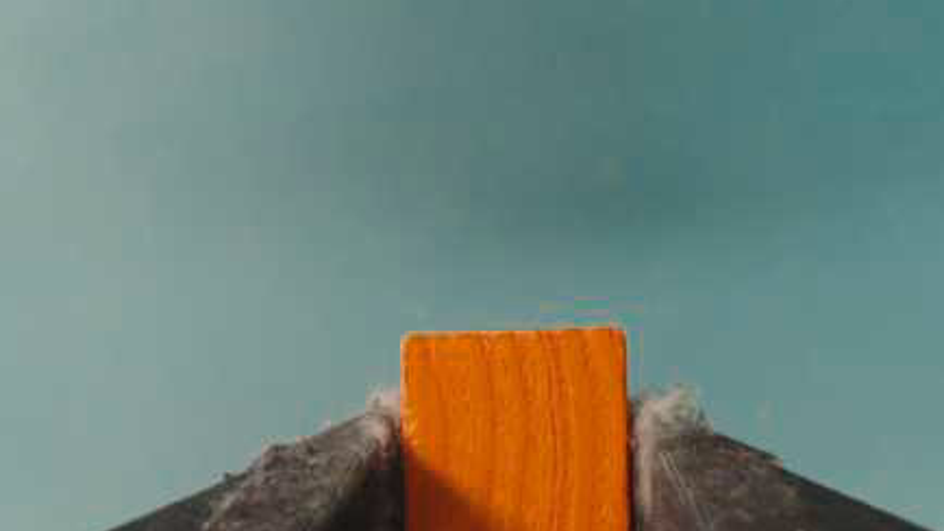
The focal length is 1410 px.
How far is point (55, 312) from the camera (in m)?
0.319
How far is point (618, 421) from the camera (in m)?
0.149
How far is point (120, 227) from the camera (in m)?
0.321
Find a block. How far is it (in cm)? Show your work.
Location: (514, 442)
Endpoints: (403, 448), (629, 440)
Size in pixels = sqrt((629 - 403)**2 + (448 - 440)**2) = 226 px
True size ~ 2.4 cm
Distance from the camera = focal length * true size / size in pixels = 1410 * 2.4 / 226 = 15.0 cm
